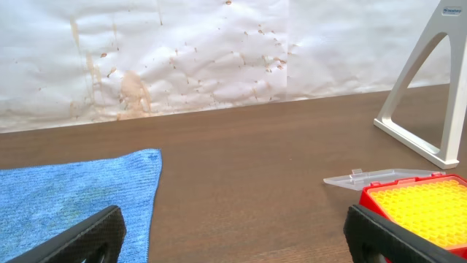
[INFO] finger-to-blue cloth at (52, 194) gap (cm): 38.6
